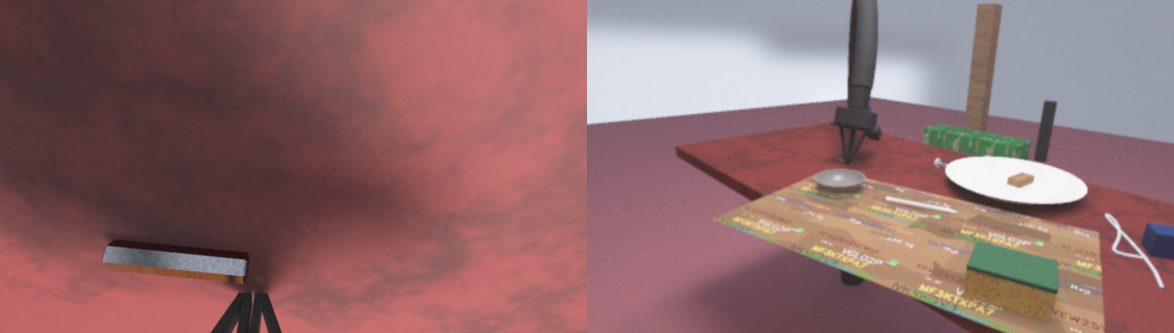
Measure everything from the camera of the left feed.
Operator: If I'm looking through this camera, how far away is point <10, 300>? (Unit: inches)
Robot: Point <10, 300> sits about 5 inches away.
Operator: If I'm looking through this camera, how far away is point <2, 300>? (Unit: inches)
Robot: Point <2, 300> sits about 5 inches away.
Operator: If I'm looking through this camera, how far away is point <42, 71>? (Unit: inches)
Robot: Point <42, 71> sits about 2 inches away.
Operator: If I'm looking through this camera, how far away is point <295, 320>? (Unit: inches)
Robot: Point <295, 320> sits about 4 inches away.
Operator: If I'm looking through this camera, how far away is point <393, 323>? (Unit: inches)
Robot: Point <393, 323> sits about 4 inches away.
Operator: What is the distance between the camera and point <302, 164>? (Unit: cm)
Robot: 7 centimetres or so.
